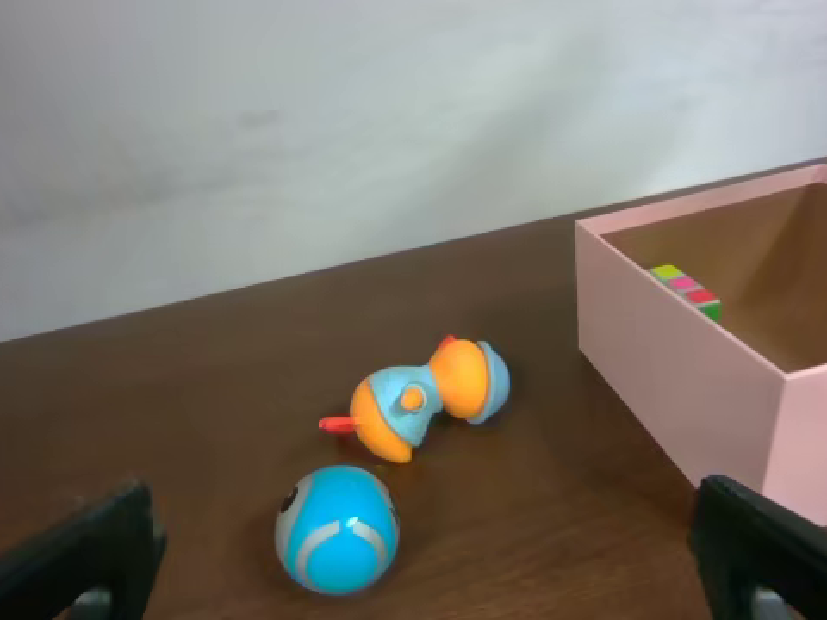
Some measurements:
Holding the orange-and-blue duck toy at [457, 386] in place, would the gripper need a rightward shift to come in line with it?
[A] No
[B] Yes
B

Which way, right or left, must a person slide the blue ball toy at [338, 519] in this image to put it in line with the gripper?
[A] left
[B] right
B

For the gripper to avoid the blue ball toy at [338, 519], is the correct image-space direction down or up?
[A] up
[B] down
A

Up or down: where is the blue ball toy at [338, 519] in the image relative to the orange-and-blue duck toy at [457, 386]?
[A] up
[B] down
B

